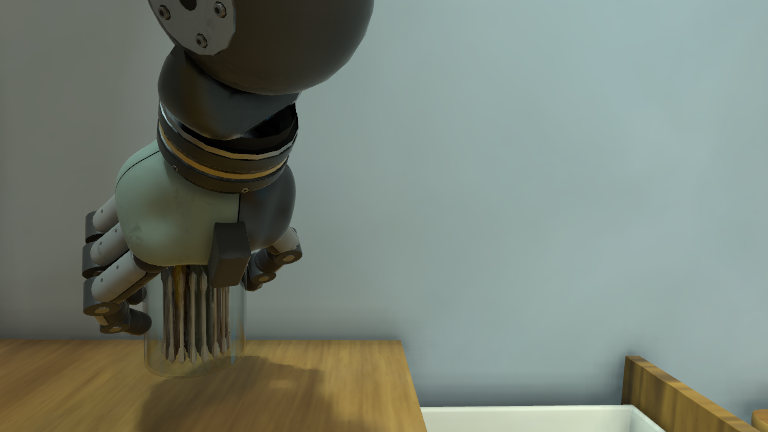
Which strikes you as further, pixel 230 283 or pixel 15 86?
pixel 15 86

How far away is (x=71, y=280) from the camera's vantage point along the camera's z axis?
425 millimetres

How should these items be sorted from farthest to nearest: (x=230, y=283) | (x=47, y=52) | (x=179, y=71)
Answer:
(x=47, y=52)
(x=230, y=283)
(x=179, y=71)

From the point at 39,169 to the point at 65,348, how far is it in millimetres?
185

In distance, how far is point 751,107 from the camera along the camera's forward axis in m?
0.464

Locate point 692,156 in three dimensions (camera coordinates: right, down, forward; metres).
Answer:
(0.357, -0.069, 0.464)

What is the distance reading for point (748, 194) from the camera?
47.4 cm

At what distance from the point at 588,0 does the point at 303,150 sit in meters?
0.351

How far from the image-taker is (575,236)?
46.3cm

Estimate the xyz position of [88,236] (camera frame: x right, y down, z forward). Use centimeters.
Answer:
(-17.8, 1.2, 24.2)

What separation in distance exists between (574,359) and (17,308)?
0.621 metres

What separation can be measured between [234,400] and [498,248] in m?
0.306

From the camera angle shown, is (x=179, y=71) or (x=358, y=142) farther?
(x=358, y=142)

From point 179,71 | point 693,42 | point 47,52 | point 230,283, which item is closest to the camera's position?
point 179,71

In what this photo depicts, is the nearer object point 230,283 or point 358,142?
point 230,283

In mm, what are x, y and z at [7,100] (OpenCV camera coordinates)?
(-379, -116, 403)

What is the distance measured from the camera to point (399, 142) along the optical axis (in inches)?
17.20

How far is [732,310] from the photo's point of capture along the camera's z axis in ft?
1.597

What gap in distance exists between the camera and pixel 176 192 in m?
0.185

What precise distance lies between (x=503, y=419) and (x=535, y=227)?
0.216m

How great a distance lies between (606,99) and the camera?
45.0 cm

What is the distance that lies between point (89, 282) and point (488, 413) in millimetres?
396

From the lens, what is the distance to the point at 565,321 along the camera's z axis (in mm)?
472
